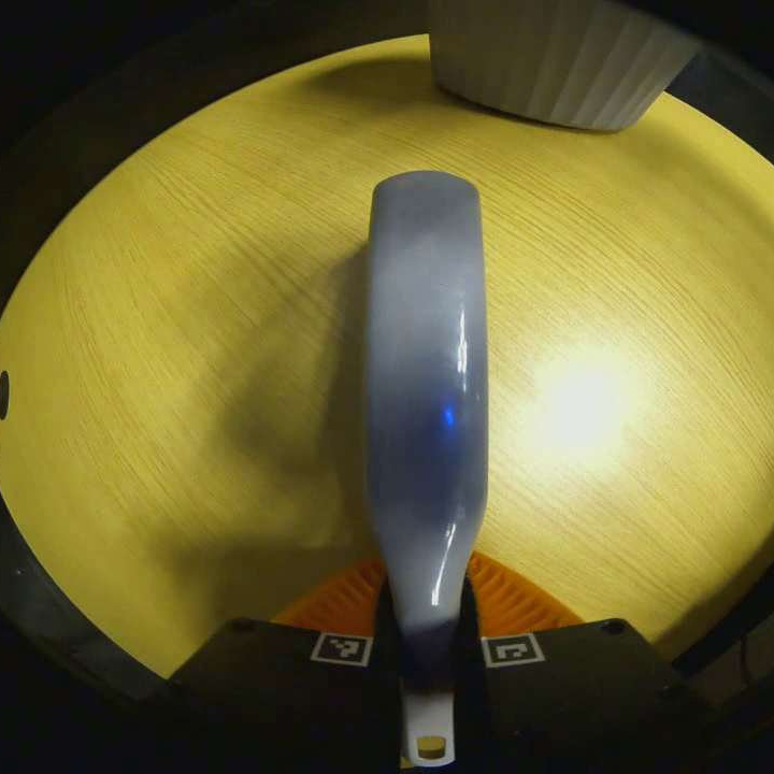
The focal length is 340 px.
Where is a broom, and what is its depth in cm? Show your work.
Pixel: (427, 398)
Edges: (367, 470), (487, 470)
Size in the image = 487 - 367 = 120 px
True size ≈ 3.5 cm
Distance from the camera = focal length * true size / size in the image = 340 * 3.5 / 120 = 9.9 cm
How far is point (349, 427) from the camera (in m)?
0.15
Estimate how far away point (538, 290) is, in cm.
15.6
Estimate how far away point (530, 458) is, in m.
0.15
